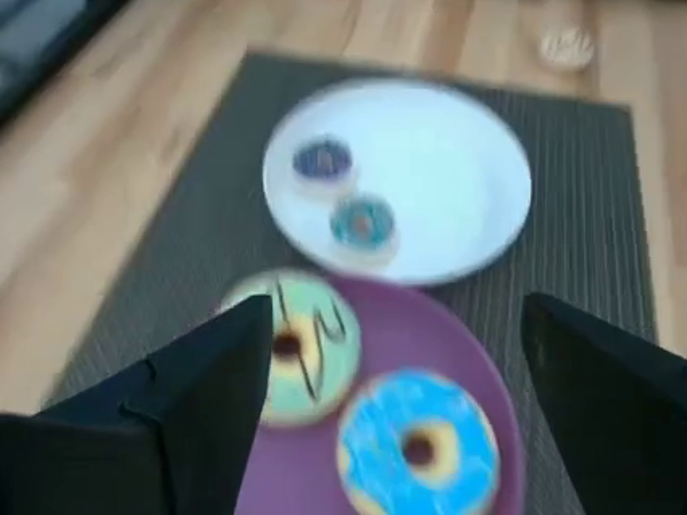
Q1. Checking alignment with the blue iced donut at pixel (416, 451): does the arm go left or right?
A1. right

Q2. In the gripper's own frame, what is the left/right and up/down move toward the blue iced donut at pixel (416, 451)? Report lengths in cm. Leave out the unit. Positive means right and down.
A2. (2, 14)

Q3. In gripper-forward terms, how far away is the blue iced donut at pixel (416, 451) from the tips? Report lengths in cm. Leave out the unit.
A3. 12

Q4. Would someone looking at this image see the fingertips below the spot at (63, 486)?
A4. no

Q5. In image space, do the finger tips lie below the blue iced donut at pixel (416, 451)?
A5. no

